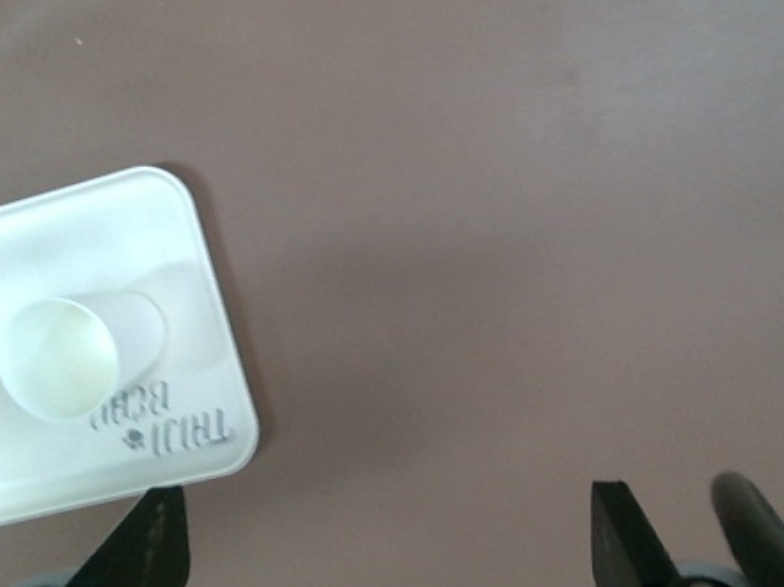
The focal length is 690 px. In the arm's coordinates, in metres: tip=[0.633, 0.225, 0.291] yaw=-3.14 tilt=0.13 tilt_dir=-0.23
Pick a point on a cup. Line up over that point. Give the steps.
Cup: at (68, 352)
Spot straight below the gripper: (469, 295)
Error right in the picture ≈ -0.250 m
Error up in the picture ≈ -0.030 m
Picture right, in the arm's axes = (cos(yaw), sin(yaw)) = (cos(-3.14), sin(-3.14)) = (-1.000, -0.002)
Picture up, in the arm's axes = (-sin(yaw), cos(yaw)) = (0.002, -1.000)
Move = error right × picture right + error up × picture up = -0.250 × (-1.000, -0.002) + (-0.030) × (0.002, -1.000) = (0.250, 0.030) m
New position = tip + move = (0.633, 0.225) + (0.250, 0.030) = (0.883, 0.255) m
Distance to move = √(0.250² + 0.030²) = 0.252 m
Lined up before the move (within 0.02 m)? 0.252 ≥ 0.02, so no
